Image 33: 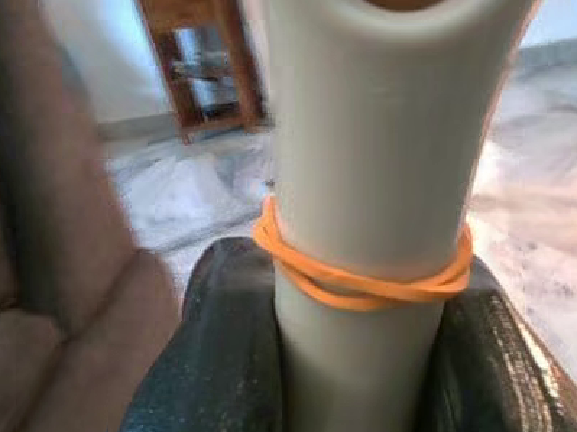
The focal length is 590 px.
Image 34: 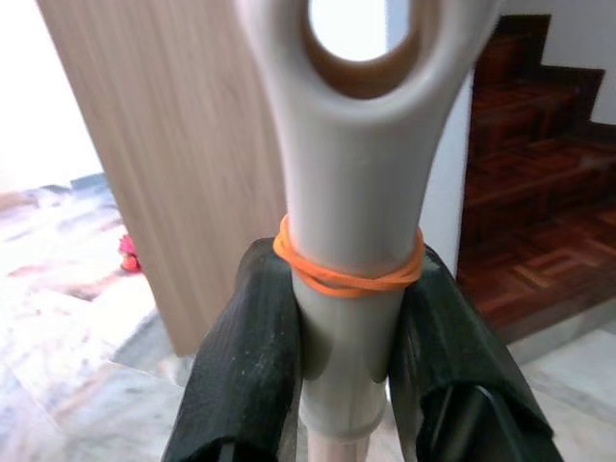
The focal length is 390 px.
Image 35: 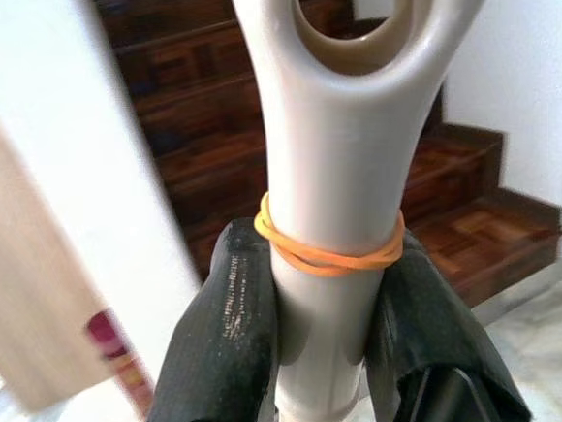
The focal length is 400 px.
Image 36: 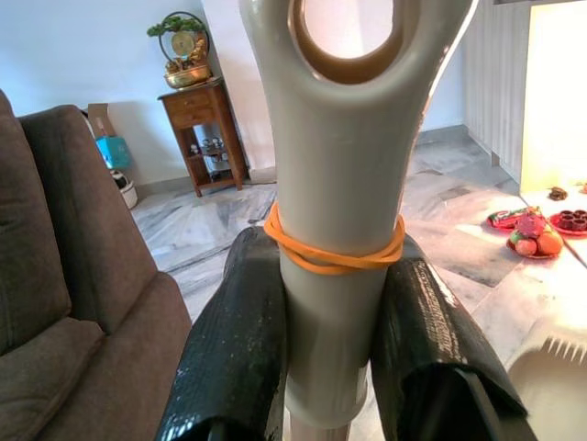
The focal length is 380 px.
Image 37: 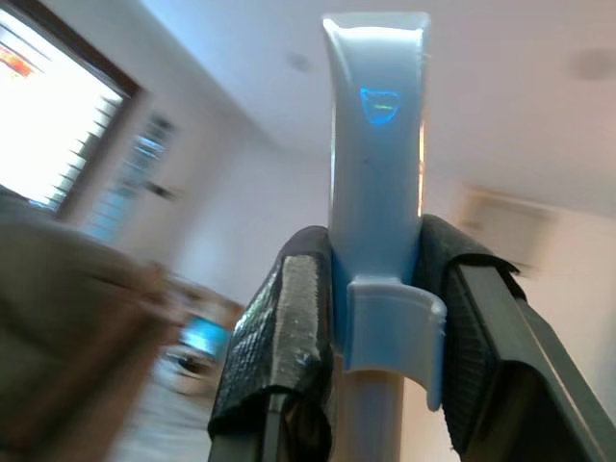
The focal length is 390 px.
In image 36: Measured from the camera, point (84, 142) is seventy-seven centimetres away.
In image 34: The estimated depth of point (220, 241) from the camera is one hundred three centimetres.
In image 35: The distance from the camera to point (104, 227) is fifty-four centimetres.
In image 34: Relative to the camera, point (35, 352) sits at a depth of one hundred twenty-six centimetres.
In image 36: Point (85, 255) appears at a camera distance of seventy-four centimetres.
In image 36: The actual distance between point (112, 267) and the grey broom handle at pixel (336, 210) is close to eighty centimetres.
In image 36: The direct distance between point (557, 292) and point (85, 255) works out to one hundred twenty-five centimetres.
